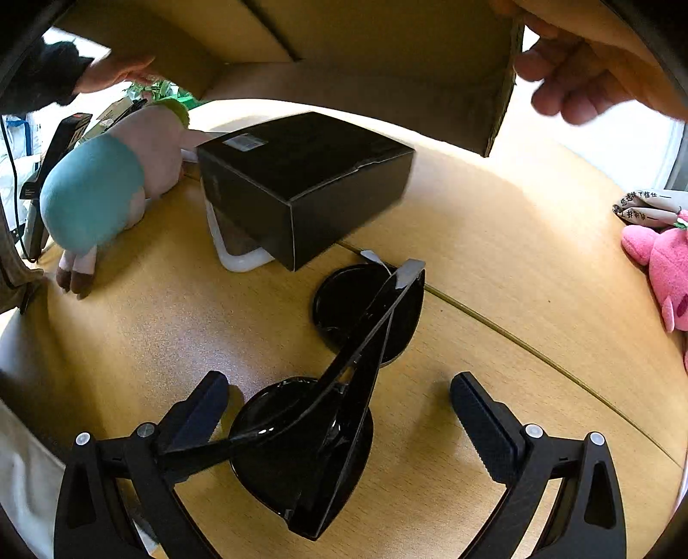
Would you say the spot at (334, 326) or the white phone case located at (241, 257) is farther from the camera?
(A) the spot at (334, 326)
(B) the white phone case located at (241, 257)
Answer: B
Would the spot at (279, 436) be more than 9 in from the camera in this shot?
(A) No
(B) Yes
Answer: A
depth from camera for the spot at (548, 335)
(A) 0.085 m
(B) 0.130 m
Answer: B
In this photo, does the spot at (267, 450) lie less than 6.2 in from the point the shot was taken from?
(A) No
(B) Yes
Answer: B
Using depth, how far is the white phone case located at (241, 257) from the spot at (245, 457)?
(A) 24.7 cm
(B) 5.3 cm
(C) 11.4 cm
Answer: C
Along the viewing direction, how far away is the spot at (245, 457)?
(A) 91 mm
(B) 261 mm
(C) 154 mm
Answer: A
